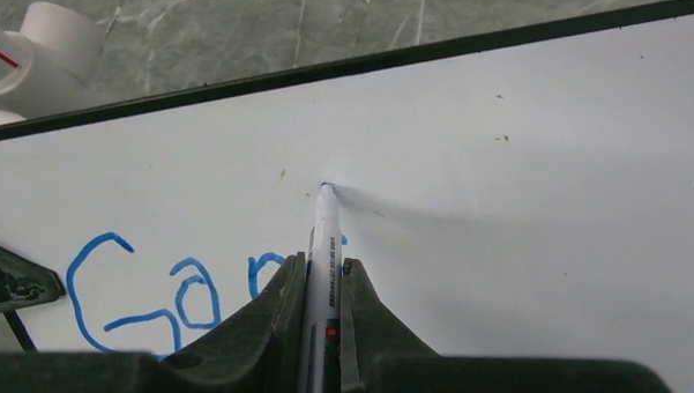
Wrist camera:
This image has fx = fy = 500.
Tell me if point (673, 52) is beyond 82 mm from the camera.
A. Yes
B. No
A

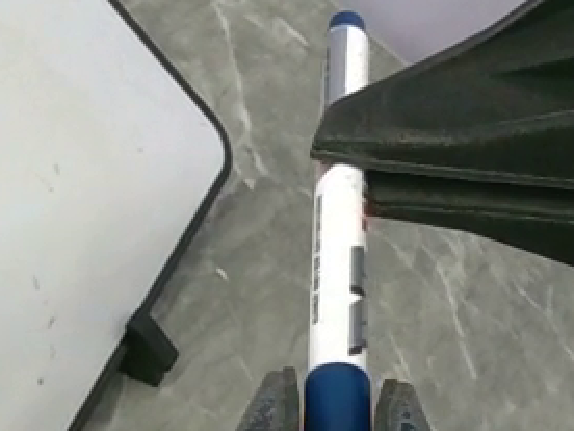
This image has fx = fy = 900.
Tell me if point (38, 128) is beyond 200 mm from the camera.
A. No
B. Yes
B

